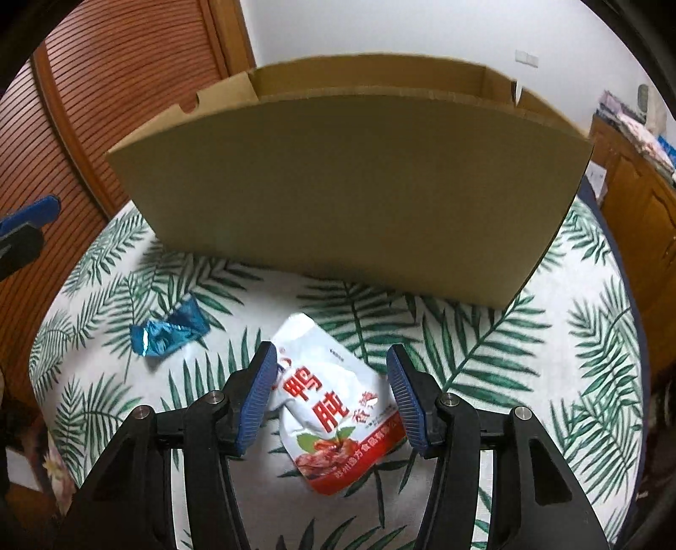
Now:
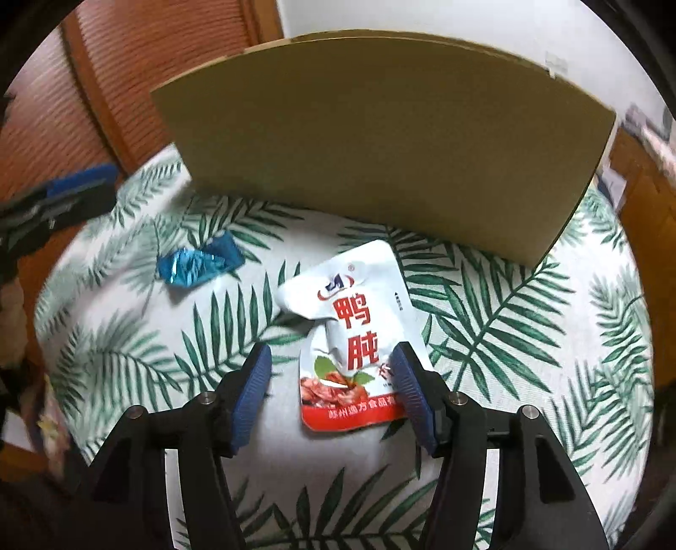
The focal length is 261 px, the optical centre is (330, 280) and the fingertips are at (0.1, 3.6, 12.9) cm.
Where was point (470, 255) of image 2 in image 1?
[433, 306]
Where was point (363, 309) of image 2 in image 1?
[310, 378]
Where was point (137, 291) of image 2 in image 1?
[118, 355]
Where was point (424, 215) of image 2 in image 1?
[385, 269]
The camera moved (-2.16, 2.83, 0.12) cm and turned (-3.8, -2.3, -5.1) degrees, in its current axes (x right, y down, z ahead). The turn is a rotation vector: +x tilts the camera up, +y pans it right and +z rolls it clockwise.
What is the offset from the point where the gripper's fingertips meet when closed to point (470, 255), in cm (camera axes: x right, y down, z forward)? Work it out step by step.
Same point in image 1: (433, 306)
Lens distortion: too large to triangulate
Estimated depth ≈ 15.3 cm
Right of the camera ≈ 9.1 cm
Down from the camera ≈ -1.6 cm
Offset = (right, down, depth) - fingertips = (9.1, -1.6, 15.3) - (0.1, 3.6, 12.9) = (9.0, -5.2, 2.4) cm
If I closed now, would that point be between the fingertips? no
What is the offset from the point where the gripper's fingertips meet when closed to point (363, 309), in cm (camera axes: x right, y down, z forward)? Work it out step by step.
Same point in image 1: (310, 378)
Lens distortion: too large to triangulate
Estimated depth ≈ 12.5 cm
Right of the camera = (x - centre x) * depth / focal length = (363 - 330) * 12.5 / 261 = 1.6 cm
Down from the camera = (y - centre y) * depth / focal length = (309 - 280) * 12.5 / 261 = 1.4 cm
Offset = (right, down, depth) - fingertips = (1.6, 1.4, 12.5) - (0.1, 3.6, 12.9) = (1.5, -2.2, -0.4) cm
If I closed now, would that point be between the fingertips? no
